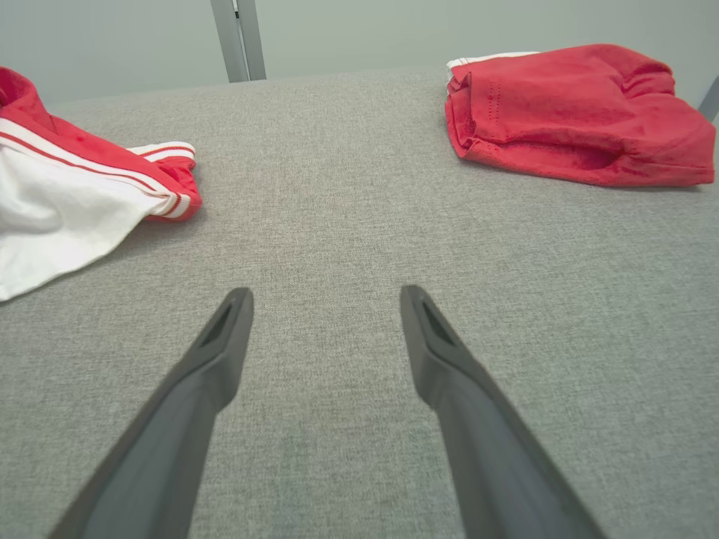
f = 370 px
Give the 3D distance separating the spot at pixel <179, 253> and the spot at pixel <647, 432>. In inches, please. ~9.0 in
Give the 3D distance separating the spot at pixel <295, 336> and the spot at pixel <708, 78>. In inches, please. ~42.5 in
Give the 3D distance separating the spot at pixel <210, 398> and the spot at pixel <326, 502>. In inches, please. ~3.4 in
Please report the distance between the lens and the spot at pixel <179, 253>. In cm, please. ~19.6 cm
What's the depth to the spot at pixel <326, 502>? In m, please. ~0.135 m
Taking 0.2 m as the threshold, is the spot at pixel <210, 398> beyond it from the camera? no
